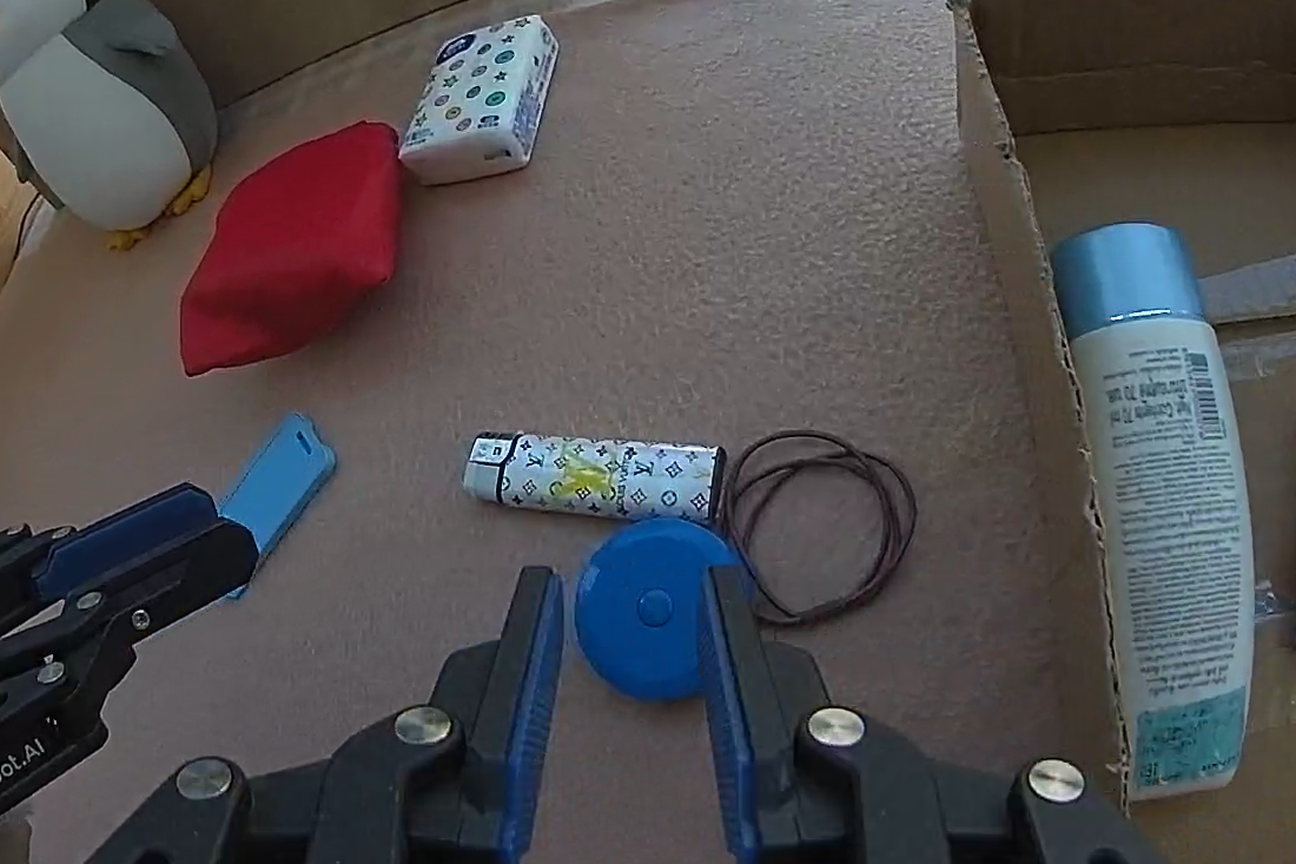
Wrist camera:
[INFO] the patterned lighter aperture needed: 0.02 meters
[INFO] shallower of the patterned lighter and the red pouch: The patterned lighter
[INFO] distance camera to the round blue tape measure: 0.19 meters
